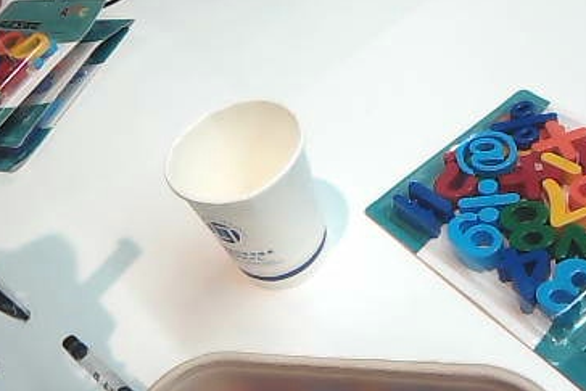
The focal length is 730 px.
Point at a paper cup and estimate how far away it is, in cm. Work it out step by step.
Position in the image: (235, 166)
Edge pixels: (204, 118), (318, 253)
Span in the image = sqrt((318 - 204)**2 + (253 - 118)**2) = 177 px
Actual span ~ 9.5 cm
Depth = focal length * actual span / span in the image = 730 * 9.5 / 177 = 39.2 cm
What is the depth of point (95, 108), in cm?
58.7
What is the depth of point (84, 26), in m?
0.62
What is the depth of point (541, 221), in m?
0.37
